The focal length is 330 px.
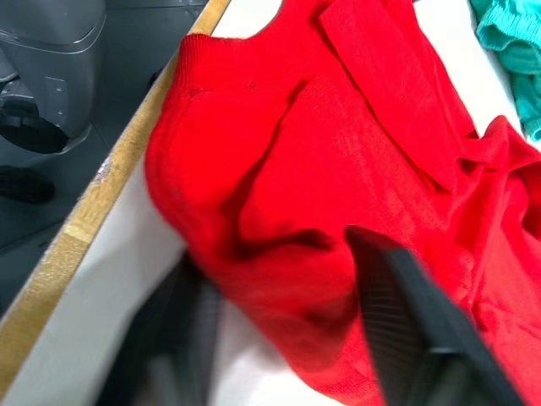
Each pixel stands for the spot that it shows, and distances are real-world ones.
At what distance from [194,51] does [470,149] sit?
0.649ft

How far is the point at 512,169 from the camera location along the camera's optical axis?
241mm

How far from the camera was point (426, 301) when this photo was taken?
0.209ft

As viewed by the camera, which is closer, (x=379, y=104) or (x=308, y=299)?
(x=308, y=299)

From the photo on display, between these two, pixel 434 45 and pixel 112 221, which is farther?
pixel 434 45

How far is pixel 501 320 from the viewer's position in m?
0.176

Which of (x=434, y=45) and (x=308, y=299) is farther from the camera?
(x=434, y=45)

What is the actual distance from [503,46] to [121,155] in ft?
1.237

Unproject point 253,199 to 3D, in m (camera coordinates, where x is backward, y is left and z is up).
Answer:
(-0.100, 0.006, 0.000)

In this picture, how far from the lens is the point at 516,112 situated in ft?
1.083

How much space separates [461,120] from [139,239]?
23.3cm

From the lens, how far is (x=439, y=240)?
0.561 feet

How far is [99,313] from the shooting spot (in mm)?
89

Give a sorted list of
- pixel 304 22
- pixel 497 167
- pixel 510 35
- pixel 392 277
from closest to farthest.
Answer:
pixel 392 277 → pixel 304 22 → pixel 497 167 → pixel 510 35

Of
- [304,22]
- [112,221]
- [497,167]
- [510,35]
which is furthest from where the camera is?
[510,35]

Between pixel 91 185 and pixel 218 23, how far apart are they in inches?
3.14

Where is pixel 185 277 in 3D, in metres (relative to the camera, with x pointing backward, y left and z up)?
(-0.074, 0.019, -0.017)

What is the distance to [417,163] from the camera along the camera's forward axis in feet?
0.599

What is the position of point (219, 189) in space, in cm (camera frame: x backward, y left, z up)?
(-9.9, 1.6, 0.3)

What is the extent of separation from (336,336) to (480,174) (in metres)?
0.184

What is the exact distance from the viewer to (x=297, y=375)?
100mm

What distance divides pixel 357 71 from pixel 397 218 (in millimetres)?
75

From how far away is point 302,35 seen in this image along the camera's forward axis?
0.510ft
